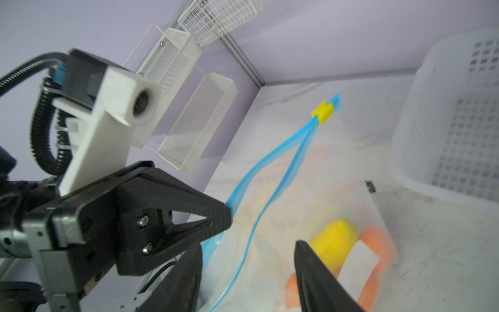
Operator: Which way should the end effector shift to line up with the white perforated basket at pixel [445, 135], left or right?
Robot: Right
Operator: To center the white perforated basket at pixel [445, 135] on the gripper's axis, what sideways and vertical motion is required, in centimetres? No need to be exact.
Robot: 36 cm to the right and 3 cm down
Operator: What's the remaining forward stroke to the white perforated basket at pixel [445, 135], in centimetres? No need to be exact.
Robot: 23 cm
